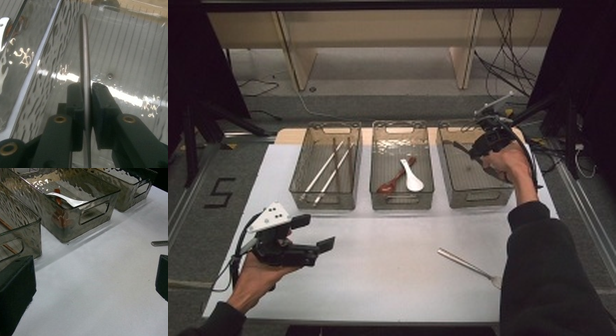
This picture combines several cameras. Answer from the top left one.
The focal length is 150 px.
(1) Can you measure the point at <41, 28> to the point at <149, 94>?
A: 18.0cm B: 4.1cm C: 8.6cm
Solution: A
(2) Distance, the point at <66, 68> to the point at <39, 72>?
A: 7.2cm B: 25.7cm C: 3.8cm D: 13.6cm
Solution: A
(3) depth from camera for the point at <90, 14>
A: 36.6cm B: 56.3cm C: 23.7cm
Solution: C
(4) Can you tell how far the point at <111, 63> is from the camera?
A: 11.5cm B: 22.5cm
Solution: B
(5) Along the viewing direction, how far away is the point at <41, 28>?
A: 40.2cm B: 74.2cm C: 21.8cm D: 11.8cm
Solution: C
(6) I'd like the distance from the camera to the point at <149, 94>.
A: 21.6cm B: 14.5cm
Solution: A
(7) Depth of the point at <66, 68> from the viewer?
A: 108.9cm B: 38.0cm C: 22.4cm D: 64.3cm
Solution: C
